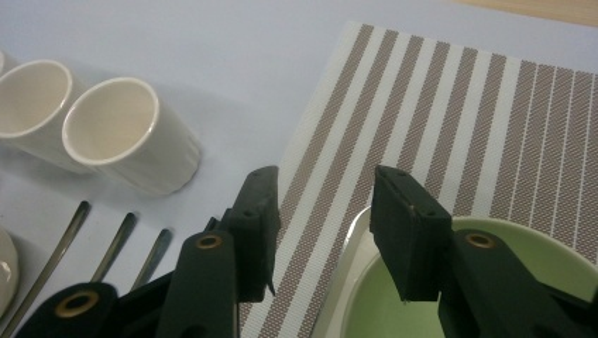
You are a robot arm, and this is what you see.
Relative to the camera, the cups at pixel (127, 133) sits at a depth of 231 mm.
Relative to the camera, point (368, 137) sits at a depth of 238 mm.
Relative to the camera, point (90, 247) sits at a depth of 229 mm.
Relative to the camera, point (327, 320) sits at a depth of 192 mm.
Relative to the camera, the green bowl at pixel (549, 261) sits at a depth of 138 mm.
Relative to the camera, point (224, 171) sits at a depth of 241 mm.
